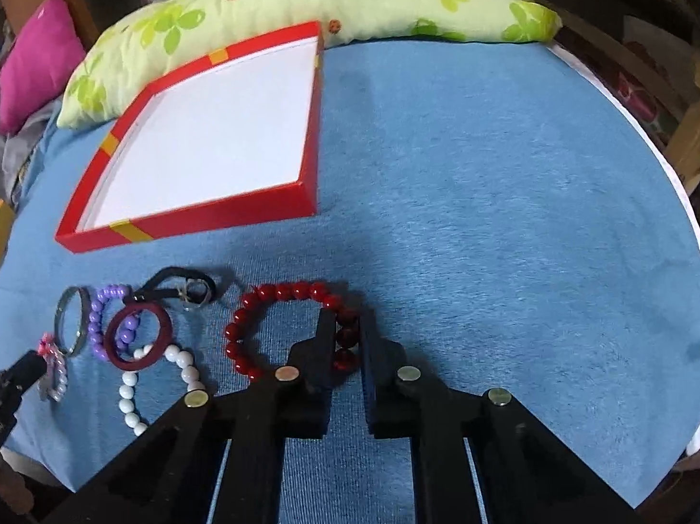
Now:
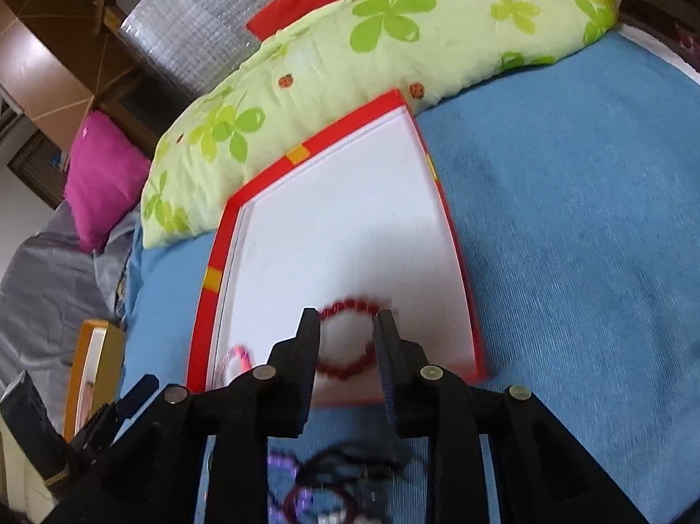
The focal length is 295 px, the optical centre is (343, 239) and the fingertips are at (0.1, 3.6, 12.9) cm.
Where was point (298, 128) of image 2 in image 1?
[226, 34]
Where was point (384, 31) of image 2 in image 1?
out of view
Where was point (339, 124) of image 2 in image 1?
[261, 38]
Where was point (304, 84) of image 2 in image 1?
[247, 0]
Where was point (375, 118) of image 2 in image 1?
[291, 41]
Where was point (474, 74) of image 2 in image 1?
[388, 27]
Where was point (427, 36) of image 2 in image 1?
out of view
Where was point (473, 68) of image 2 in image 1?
[388, 21]
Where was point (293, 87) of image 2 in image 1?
[237, 0]
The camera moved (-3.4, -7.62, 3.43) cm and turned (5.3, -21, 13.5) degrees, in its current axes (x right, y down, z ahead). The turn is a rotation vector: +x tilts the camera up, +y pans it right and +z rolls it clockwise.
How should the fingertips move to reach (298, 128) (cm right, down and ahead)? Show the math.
Same point in image 1: (226, 34)
Lens distortion: too large to triangulate
Depth ≈ 31.2 cm
Right of the camera ≈ -5.1 cm
Down from the camera ≈ -12.5 cm
Offset = (right, down, depth) - fingertips = (-5.1, -12.5, 31.2) - (0.1, 3.6, 12.9) = (-5.2, -16.1, 18.3) cm
Is that point where the fingertips would close? no
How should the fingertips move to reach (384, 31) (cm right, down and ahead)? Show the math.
Same point in image 1: out of view, so can't triangulate
Depth ≈ 23.3 cm
Right of the camera ≈ 4.0 cm
Down from the camera ≈ -20.3 cm
Offset = (right, down, depth) - fingertips = (4.0, -20.3, 23.3) - (0.1, 3.6, 12.9) = (3.9, -23.9, 10.4) cm
Is that point where the fingertips would close? no
